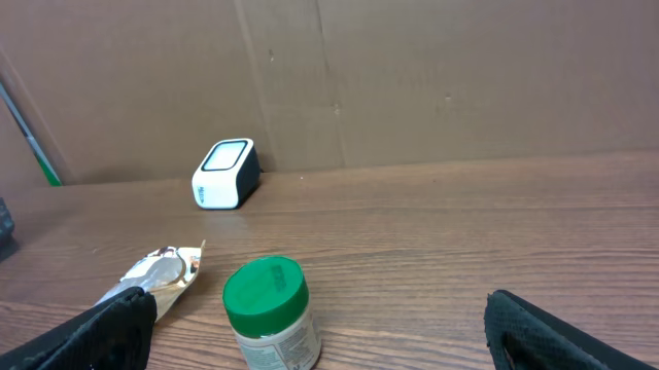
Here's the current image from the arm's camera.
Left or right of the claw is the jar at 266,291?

left

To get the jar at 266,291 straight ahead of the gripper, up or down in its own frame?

down

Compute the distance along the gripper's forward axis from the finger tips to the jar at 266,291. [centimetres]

about 12.7 cm

